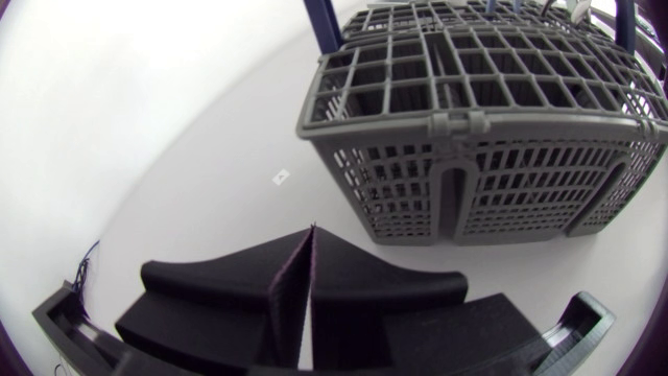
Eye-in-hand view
Question: Estimate how far from the lens the spot at <281, 13> is. In mm, please. Number only.
Answer: 530

Question: Give the range difference of the spot at <208, 77> relative to the spot at <392, 227>. In mm, please. Number only.
Answer: 345

Question: Determine the additional camera distance of the spot at <224, 209> over the spot at <368, 12>. In mm, please. Number only.
Answer: 105

Question: Estimate how far from the lens the spot at <153, 85> is. In mm, please. Number only.
Answer: 410

Question: Distance from camera to the spot at <363, 8>: does it exceed 320 mm? Yes or no?
Answer: yes

